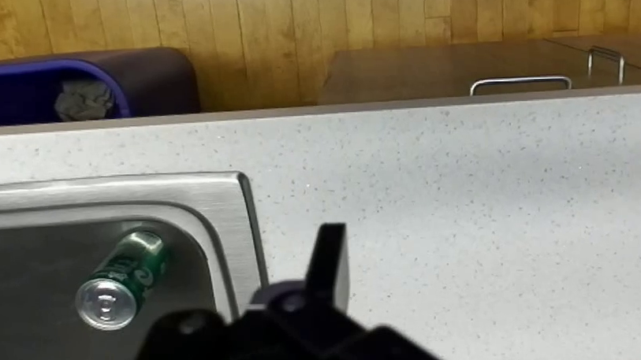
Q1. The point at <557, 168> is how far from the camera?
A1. 478 millimeters

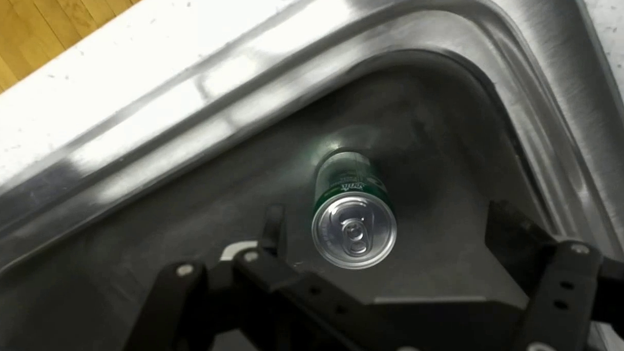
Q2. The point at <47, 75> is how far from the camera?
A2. 191 millimeters

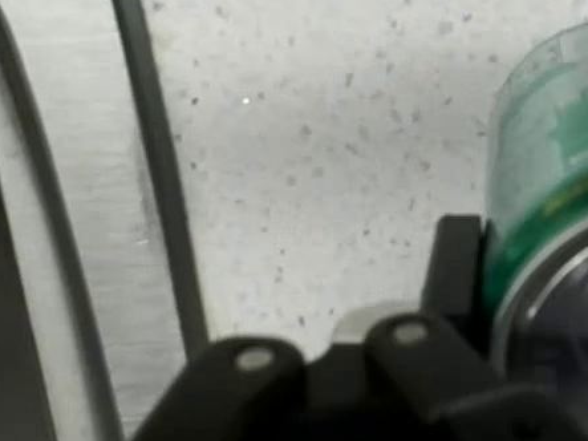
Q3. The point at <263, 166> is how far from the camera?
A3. 270 millimeters

